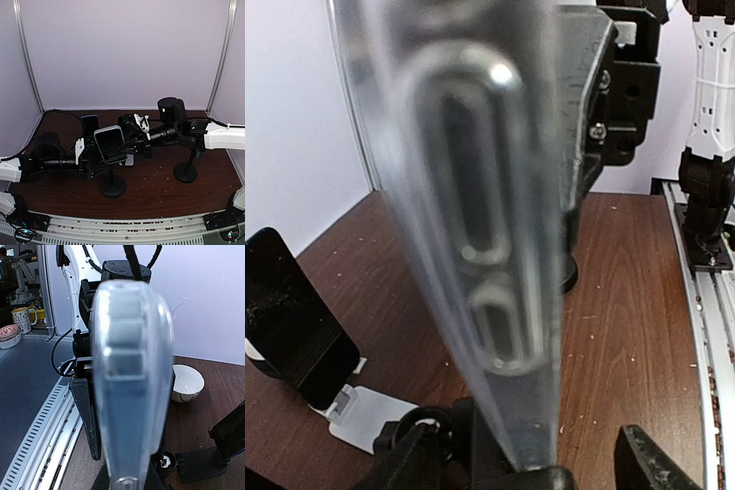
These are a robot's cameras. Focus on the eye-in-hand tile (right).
Which one is closer to the lens, the spot at pixel column 387, row 391 or the spot at pixel column 666, row 451, in this image?
Answer: That would be the spot at pixel column 666, row 451.
how far apart the spot at pixel column 387, row 391 and the white holder at column 372, row 420
Use millimeters.
Answer: 42 millimetres
What distance separates the white holder at column 372, row 420 from the camera in millimeters?
Answer: Somewhere near 306 millimetres.
The spot at pixel column 669, row 366 nearer to the lens than the spot at pixel column 707, row 399?
Answer: No.
what depth is the spot at pixel column 272, row 376 at
Use millimeters.
Answer: About 341 millimetres.
The spot at pixel column 644, row 128 or the spot at pixel column 732, row 417: which one is farther away from the camera?
Answer: The spot at pixel column 732, row 417 is deeper.
